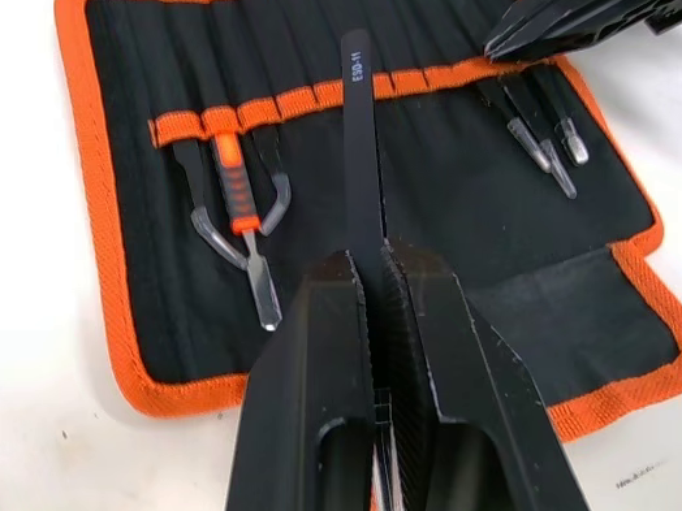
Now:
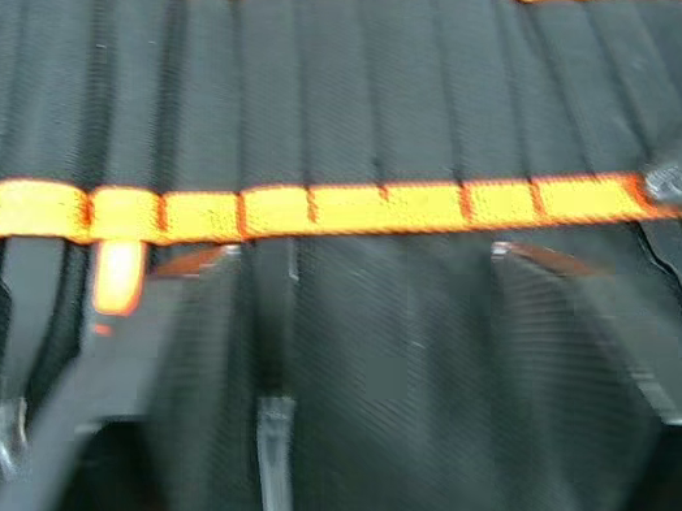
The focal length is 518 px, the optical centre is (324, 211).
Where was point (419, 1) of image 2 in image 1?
out of view
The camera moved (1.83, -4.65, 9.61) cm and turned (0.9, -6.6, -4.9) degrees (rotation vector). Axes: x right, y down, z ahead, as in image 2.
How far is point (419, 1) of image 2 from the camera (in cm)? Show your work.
Match in image 1: out of view, so can't triangulate
Estimated depth ≈ 12.5 cm
